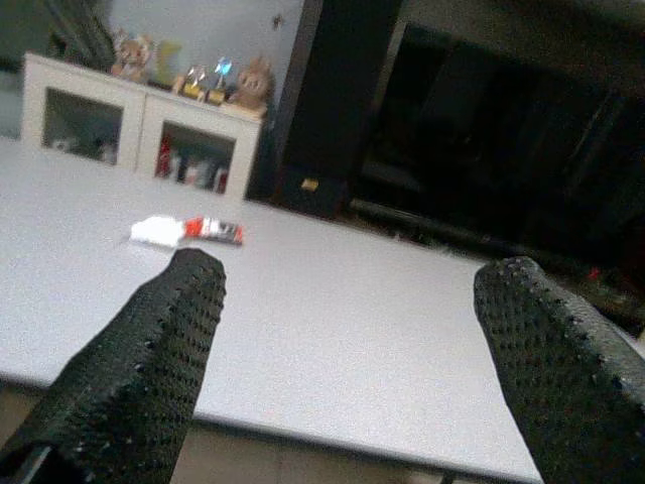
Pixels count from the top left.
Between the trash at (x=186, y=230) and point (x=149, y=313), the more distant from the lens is the trash at (x=186, y=230).
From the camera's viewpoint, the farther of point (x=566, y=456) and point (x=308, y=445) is point (x=308, y=445).
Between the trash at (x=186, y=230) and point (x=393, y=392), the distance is 39.7 cm.
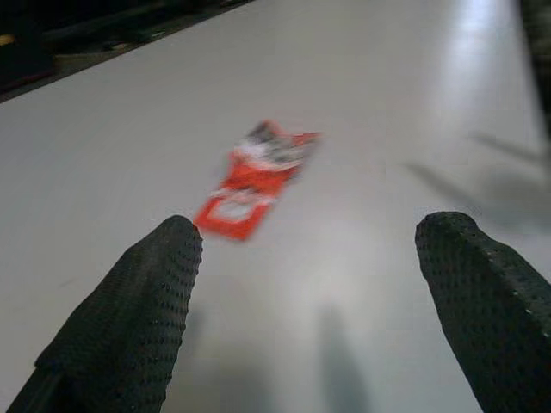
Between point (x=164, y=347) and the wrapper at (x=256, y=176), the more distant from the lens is the wrapper at (x=256, y=176).
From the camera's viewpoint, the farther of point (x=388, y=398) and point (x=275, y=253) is point (x=275, y=253).
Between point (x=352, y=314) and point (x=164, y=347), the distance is 14.1 cm.
